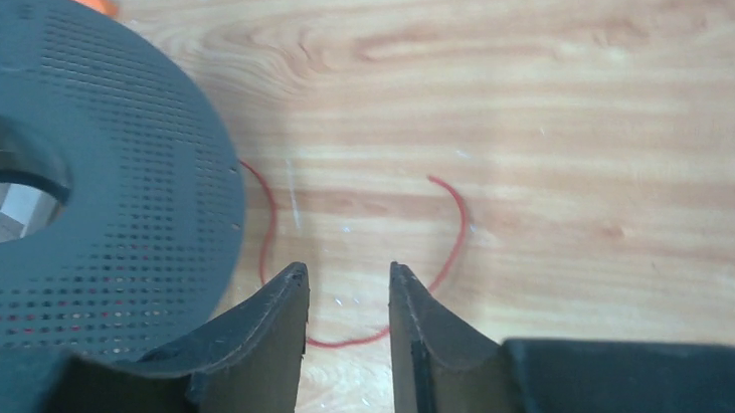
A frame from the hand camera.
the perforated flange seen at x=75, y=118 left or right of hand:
Left
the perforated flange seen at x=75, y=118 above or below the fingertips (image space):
Above
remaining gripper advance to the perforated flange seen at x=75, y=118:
0.069 m
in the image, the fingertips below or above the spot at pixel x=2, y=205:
Below
